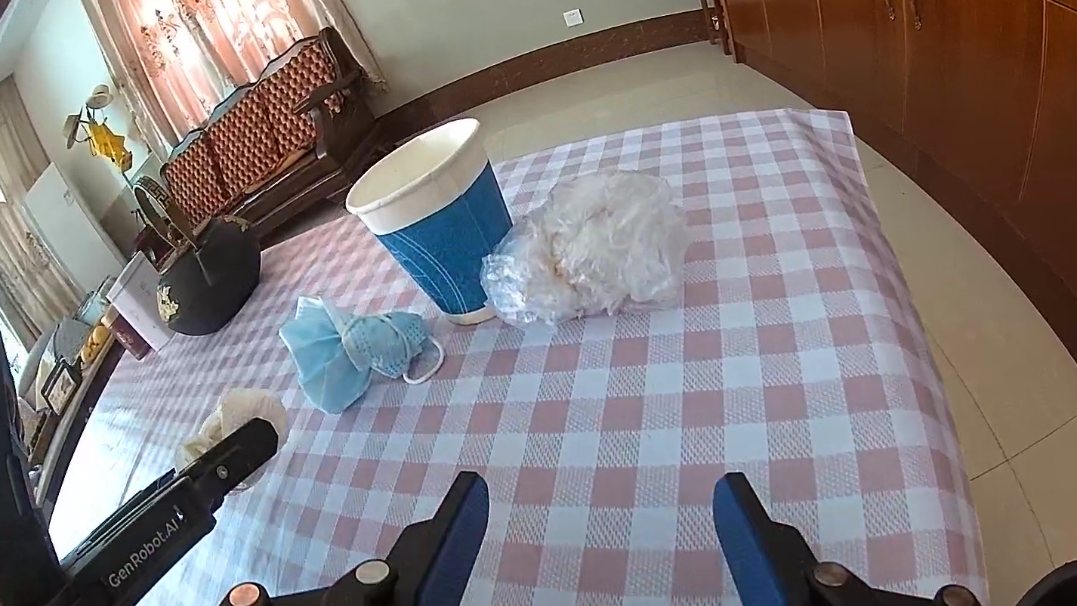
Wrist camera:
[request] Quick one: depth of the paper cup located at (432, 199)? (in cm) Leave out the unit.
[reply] 16.9
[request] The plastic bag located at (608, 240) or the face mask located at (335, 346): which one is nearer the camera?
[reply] plastic bag
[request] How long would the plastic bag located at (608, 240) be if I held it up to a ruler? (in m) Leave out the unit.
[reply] 0.082
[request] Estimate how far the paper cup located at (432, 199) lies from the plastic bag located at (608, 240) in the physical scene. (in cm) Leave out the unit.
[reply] 7.2
